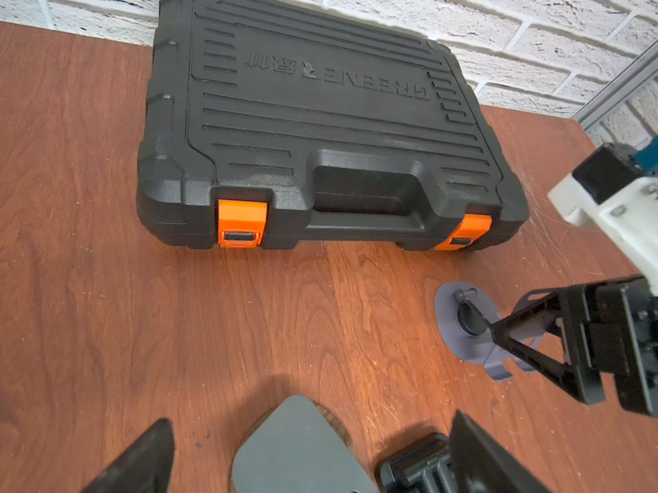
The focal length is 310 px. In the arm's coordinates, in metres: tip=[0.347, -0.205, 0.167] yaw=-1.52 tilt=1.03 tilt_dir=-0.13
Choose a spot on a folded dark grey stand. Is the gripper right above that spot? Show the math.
Folded dark grey stand: pixel (290, 458)
Spot straight below the gripper: (261, 436)
Error right in the picture: about 0.019 m
Error up in the picture: about -0.012 m
Picture right, in the arm's axes = (cos(yaw), sin(yaw)) = (cos(-1.52), sin(-1.52)) = (0.051, -0.999)
Picture up, in the arm's axes = (-sin(yaw), cos(yaw)) = (0.999, 0.051)
Move = error right * picture right + error up * picture up = 0.019 * (0.051, -0.999) + (-0.012) * (0.999, 0.051) = (-0.011, -0.020) m
Goal = tip + move = (0.347, -0.205) + (-0.011, -0.020) = (0.336, -0.225) m
Distance to move = sqrt((-0.011)^2 + (-0.020)^2) = 0.023 m
Lined up (within 0.02 m)? 0.023 >= 0.02, so no
